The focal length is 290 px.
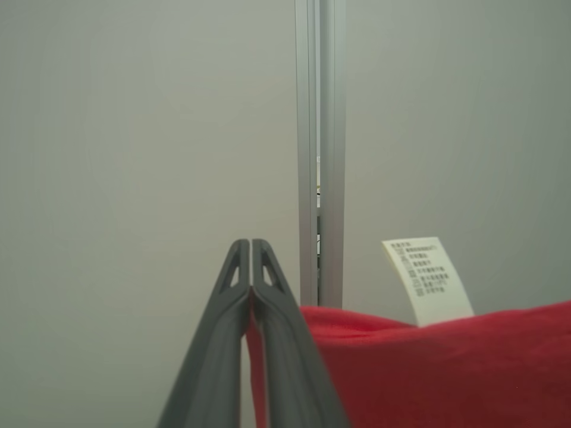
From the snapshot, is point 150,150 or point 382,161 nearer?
point 150,150

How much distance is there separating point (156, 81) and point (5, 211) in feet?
0.88

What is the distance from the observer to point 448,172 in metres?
0.54

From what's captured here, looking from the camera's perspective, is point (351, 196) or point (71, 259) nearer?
point (71, 259)

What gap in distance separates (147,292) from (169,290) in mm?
31

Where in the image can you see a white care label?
(428, 279)

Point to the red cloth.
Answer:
(470, 369)

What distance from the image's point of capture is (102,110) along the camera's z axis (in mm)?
370

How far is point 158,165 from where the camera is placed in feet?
1.31

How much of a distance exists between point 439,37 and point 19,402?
88.2 centimetres

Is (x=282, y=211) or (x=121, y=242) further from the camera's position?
(x=282, y=211)

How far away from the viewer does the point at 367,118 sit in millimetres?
489

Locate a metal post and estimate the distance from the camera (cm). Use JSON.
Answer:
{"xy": [332, 151], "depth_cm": 48.0}

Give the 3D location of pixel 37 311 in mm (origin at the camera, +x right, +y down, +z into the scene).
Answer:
(-353, 139, 368)

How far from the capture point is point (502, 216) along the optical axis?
0.58m

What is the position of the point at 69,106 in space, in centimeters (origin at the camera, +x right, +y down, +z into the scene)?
(-28.3, -14.3, 35.8)

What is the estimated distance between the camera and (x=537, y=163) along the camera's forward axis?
0.59 m

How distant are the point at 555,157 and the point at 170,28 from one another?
732mm

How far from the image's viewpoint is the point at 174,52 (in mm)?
391

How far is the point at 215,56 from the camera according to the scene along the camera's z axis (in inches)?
16.03
